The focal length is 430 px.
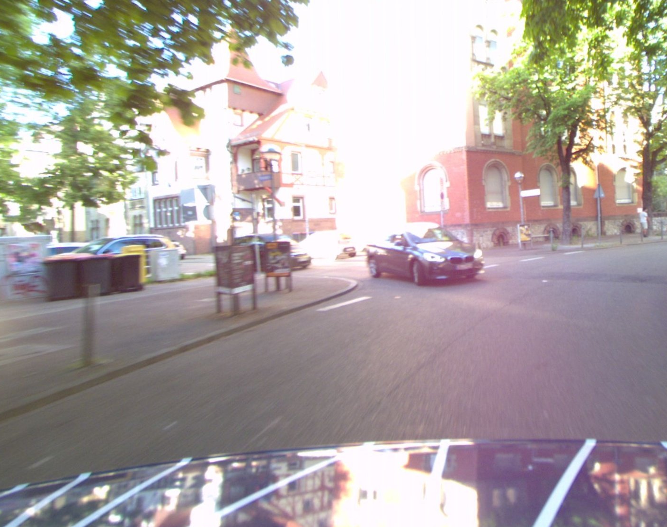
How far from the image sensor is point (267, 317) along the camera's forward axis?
29.2 ft

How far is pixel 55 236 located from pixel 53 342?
58202mm

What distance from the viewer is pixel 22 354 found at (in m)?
7.78

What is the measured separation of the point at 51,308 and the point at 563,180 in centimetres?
1966

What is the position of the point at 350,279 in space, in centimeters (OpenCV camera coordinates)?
(73, 52, 1458)

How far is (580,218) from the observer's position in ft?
79.1

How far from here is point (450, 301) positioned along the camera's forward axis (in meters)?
8.86

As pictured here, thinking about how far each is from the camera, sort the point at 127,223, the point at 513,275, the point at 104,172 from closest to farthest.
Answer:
the point at 513,275 < the point at 104,172 < the point at 127,223

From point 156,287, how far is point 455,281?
9868 mm

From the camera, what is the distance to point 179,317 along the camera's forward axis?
9.69 meters

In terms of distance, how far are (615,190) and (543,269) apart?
17.7 meters

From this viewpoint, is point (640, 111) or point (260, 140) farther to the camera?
point (260, 140)

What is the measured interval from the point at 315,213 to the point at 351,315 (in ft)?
102

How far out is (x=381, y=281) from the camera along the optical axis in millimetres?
13324

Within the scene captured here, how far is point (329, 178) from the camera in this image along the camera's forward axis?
4026 cm

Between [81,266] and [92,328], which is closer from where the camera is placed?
[92,328]

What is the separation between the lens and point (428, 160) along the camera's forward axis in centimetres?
2239

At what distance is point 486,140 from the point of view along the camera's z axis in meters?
21.4

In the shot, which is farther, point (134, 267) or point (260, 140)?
point (260, 140)

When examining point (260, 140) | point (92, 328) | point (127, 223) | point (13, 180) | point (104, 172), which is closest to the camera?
point (92, 328)

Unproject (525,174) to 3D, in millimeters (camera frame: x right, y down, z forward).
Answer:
(11168, -5120, 22765)

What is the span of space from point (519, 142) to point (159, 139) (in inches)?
1268

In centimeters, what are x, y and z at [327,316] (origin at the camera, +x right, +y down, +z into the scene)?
(1, 100, 877)
